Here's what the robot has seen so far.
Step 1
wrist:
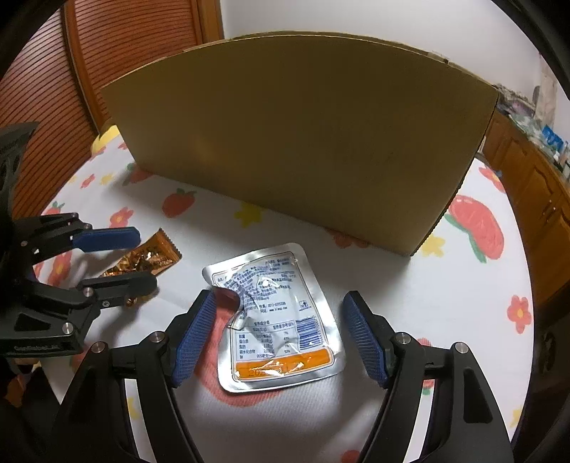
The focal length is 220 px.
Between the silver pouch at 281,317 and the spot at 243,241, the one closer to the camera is the silver pouch at 281,317.
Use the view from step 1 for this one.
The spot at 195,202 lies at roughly 18.2 centimeters from the camera.
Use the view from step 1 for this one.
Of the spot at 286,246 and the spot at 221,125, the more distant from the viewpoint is the spot at 286,246.
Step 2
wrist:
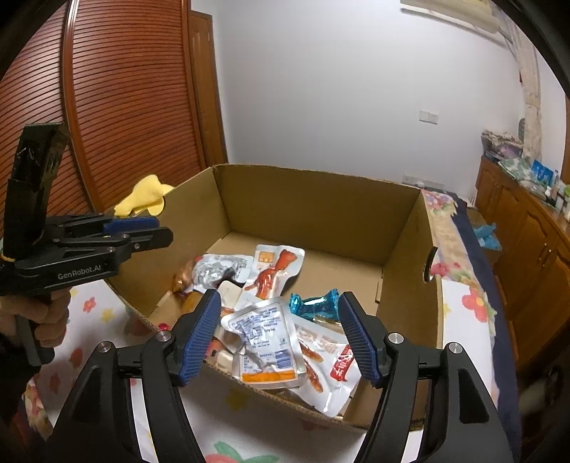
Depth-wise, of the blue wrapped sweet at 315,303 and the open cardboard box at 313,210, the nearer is the blue wrapped sweet.
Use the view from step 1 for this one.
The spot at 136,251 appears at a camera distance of 14.0 centimeters.
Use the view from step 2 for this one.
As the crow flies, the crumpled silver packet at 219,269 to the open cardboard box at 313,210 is 14.6 centimeters.
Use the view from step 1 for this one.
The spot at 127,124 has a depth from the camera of 15.7 centimeters.
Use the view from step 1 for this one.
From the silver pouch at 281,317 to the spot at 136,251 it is 11.8 centimeters.
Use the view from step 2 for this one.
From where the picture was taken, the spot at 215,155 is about 208.2 centimeters away.
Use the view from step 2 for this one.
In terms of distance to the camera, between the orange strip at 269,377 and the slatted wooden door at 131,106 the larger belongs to the slatted wooden door.
